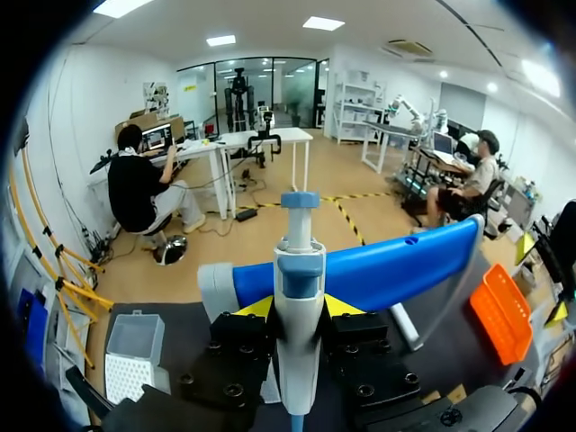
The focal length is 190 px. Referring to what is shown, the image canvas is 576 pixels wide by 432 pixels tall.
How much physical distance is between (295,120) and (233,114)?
324.0 cm

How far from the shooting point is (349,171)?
278.1 centimetres

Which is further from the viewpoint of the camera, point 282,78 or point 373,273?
point 282,78

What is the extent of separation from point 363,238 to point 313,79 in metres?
5.13

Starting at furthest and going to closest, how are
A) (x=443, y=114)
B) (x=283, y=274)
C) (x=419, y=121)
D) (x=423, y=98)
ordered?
1. (x=423, y=98)
2. (x=443, y=114)
3. (x=419, y=121)
4. (x=283, y=274)

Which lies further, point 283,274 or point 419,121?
point 419,121

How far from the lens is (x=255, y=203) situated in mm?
2024

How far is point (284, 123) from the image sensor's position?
5.10 m

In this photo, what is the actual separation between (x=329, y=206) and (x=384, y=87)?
155.40 inches

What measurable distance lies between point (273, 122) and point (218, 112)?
452.8 cm

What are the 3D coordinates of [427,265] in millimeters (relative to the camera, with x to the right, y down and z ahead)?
(118, 36, 141)

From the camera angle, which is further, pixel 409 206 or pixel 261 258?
pixel 409 206

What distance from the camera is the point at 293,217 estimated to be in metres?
0.09

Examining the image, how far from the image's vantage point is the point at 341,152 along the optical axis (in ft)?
11.47

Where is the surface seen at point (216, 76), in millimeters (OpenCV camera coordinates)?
(-2198, -4076, 3678)

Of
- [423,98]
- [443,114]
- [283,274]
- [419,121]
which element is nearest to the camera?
[283,274]

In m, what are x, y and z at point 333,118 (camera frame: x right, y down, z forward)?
(0.887, -2.594, 4.064)

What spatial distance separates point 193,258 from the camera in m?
1.41

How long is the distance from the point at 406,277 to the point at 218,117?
5.80m

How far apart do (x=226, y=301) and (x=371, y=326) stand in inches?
3.00

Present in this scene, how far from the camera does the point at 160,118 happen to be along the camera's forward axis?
2915mm

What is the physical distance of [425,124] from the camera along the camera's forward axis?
1.90 m

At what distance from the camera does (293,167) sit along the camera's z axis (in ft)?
6.97
